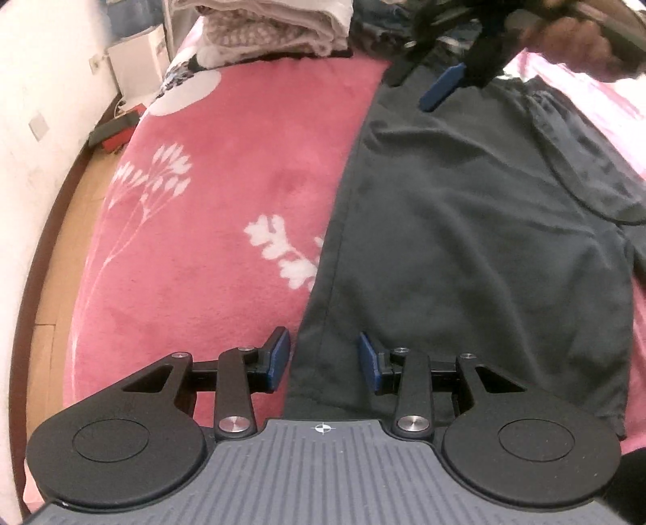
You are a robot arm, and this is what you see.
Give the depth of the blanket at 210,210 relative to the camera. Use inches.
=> 7.8 in
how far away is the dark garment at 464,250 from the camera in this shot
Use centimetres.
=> 18.8 cm
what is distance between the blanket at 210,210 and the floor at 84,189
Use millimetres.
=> 1057 mm
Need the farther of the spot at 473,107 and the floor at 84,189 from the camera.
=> the floor at 84,189
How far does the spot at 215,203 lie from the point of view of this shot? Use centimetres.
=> 20.1 cm
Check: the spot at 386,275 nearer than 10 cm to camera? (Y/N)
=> N
